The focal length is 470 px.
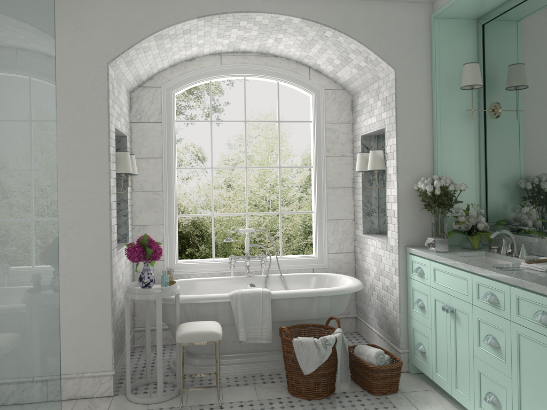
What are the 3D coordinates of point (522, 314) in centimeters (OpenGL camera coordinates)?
(145, -76, -276)

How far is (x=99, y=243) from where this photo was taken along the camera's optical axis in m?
3.89

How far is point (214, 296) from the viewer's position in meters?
4.16

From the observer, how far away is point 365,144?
522 centimetres

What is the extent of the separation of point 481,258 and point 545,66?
1.57 m

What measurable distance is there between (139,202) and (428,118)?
308 cm

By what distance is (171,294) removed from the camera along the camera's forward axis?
3.85 metres

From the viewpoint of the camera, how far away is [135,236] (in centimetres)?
511

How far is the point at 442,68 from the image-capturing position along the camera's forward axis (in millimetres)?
4302

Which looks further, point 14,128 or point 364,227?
point 364,227

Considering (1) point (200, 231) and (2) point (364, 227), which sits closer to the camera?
(2) point (364, 227)

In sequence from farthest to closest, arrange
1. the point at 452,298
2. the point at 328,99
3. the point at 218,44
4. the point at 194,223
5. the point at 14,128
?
the point at 194,223 > the point at 328,99 > the point at 218,44 > the point at 452,298 > the point at 14,128

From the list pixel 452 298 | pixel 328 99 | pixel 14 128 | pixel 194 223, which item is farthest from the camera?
pixel 194 223

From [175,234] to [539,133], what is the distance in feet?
11.8

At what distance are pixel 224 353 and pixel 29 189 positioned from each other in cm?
268

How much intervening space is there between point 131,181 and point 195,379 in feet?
6.99

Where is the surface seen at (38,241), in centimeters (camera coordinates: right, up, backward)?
(-118, -28, -237)

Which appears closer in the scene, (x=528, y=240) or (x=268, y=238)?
(x=528, y=240)

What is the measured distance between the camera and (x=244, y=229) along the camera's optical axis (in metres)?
5.12

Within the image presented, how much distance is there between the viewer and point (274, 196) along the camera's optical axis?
1051cm

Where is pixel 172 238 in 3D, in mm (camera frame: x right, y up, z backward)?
(-1099, -582, -5164)

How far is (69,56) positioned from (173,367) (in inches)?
114

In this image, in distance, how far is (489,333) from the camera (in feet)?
10.1
